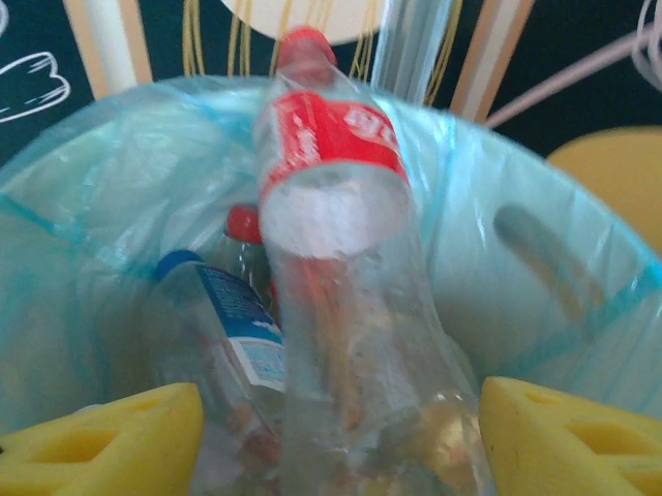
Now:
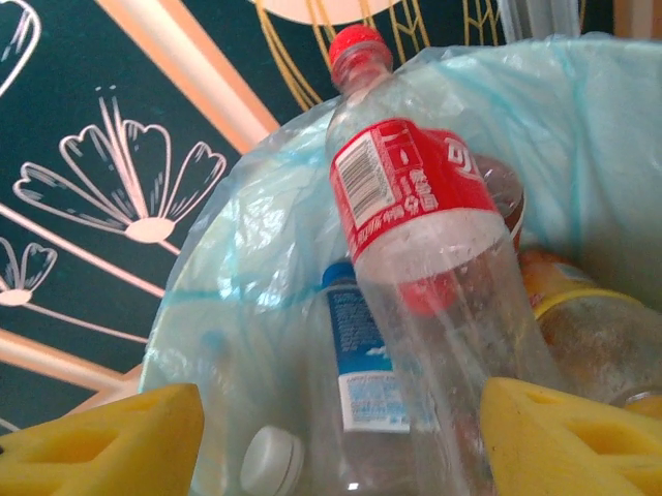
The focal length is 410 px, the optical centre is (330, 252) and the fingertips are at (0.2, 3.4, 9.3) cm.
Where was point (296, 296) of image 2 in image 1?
[137, 266]
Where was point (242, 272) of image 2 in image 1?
[97, 209]
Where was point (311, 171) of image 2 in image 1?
[220, 131]
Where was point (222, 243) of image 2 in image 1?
[84, 165]
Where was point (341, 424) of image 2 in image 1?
[245, 378]
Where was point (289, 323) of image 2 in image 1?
[117, 296]
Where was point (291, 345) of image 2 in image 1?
[112, 322]
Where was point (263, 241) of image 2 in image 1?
[140, 180]
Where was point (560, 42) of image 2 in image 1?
[451, 118]
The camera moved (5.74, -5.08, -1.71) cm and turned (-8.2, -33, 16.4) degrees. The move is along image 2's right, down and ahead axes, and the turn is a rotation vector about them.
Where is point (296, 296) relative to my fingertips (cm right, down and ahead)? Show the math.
Same point in image 1: (137, 266)
Lens distortion: small
Without the rotation = (137, 266) rotated by (8.2, 33, -16.4) degrees = (386, 224)
Disparity in x = 386 - 296 = 90 px
Pixels from centre = 386 - 330 = 56 px
Depth = (focal length * move right - pixels from centre * move ahead) / disparity = (410 * 5.74 - 56 * (-1.71)) / 90 = (2353.4 - (-95.76)) / 90 = 2449.16 / 90 = 27.2 cm
Right of the camera = (x - centre x) * depth / focal length = (296 - 330) * 27.2 / 410 = -2.3 cm
Down from the camera = (y - centre y) * depth / focal length = (296 - 252) * 27.2 / 410 = 2.9 cm
From the fingertips = (right, down, depth) - fingertips = (-2.3, 2.9, 27.2) - (0.2, 3.4, 9.3) = (-2.5, -0.5, 17.9) cm
Between the fingers? no
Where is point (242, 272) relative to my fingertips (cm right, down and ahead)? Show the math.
Same point in image 1: (97, 209)
Lens distortion: small
Without the rotation = (97, 209) rotated by (8.2, 33, -16.4) degrees = (340, 186)
Disparity in x = 340 - 242 = 98 px
Pixels from centre = 340 - 330 = 10 px
Depth = (focal length * move right - pixels from centre * move ahead) / disparity = (410 * 5.74 - 10 * (-1.71)) / 98 = (2353.4 - (-17.1)) / 98 = 2370.5 / 98 = 24.2 cm
Right of the camera = (x - centre x) * depth / focal length = (242 - 330) * 24.2 / 410 = -5.2 cm
Down from the camera = (y - centre y) * depth / focal length = (272 - 252) * 24.2 / 410 = 1.2 cm
From the fingertips = (right, down, depth) - fingertips = (-5.2, 1.2, 24.2) - (0.2, 3.4, 9.3) = (-5.4, -2.2, 14.9) cm
Between the fingers? no
